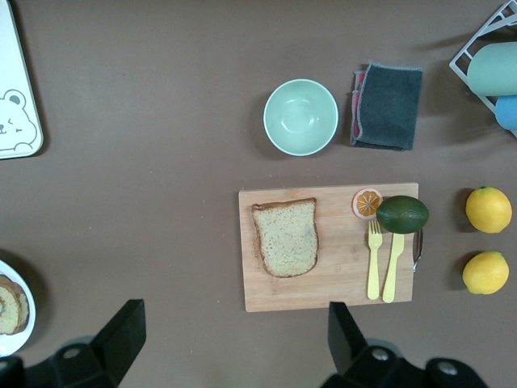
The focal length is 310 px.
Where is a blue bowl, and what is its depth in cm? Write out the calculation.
Position in the image: (300, 112)
Edges: (274, 144), (327, 90)
Size in the image = sqrt((327 - 274)^2 + (144 - 90)^2) = 76 px
Real size ≈ 12.0 cm
Depth = focal length * real size / size in the image = 310 * 12.0 / 76 = 48.9 cm
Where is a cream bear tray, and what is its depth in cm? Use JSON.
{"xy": [20, 128], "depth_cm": 53.3}
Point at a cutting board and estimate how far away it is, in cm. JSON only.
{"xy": [338, 276], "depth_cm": 59.7}
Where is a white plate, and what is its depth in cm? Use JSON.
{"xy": [14, 345], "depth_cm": 58.6}
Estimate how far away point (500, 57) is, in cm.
45.2
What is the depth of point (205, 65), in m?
0.528
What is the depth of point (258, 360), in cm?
64.0
